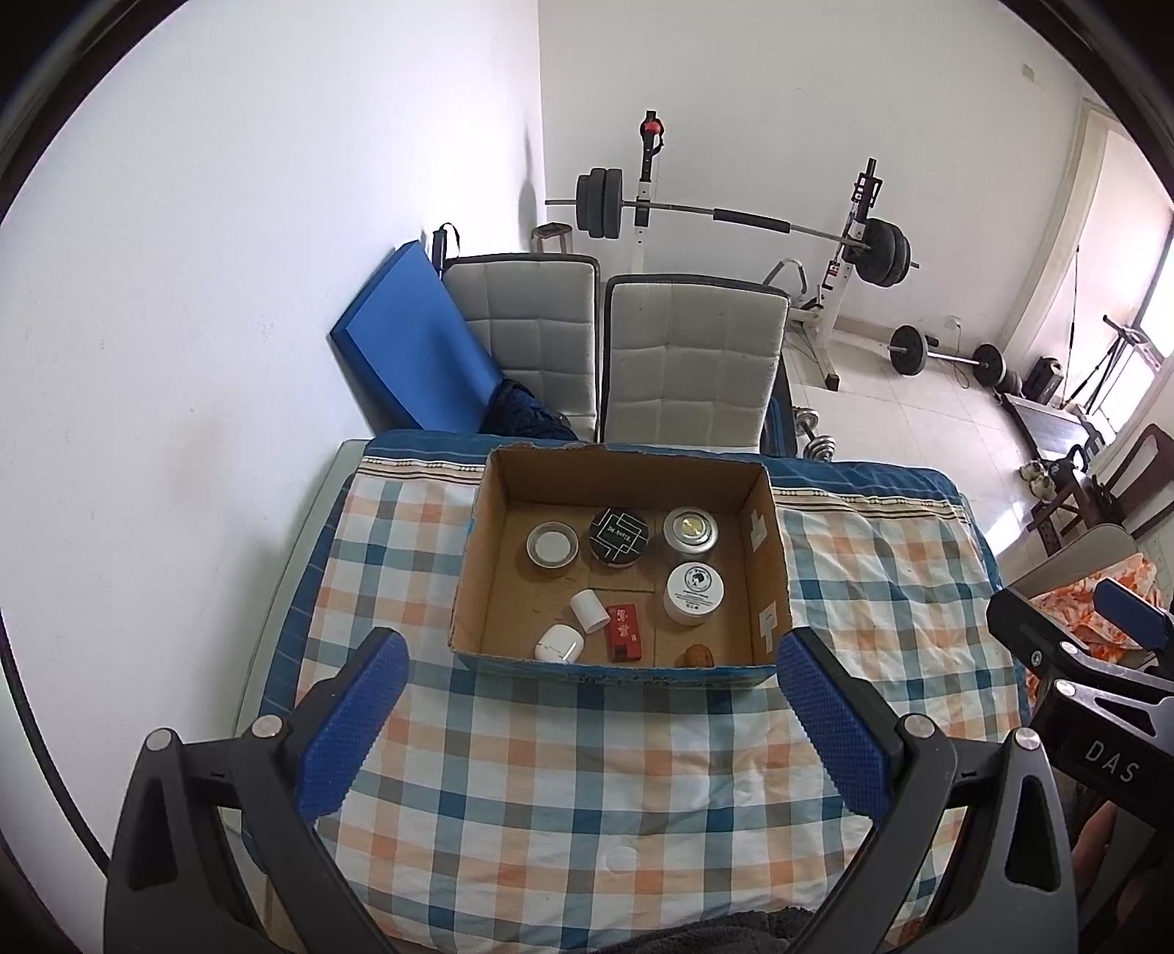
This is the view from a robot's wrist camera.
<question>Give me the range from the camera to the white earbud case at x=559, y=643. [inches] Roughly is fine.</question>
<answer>~19 in</answer>
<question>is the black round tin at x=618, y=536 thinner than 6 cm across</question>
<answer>Nope</answer>
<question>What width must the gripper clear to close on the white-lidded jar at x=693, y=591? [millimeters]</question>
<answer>~76 mm</answer>
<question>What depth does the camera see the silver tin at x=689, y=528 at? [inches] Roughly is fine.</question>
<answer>~21 in</answer>
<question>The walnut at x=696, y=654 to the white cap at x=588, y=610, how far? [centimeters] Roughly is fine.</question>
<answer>~13 cm</answer>
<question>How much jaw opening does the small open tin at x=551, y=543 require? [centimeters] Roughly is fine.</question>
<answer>~6 cm</answer>
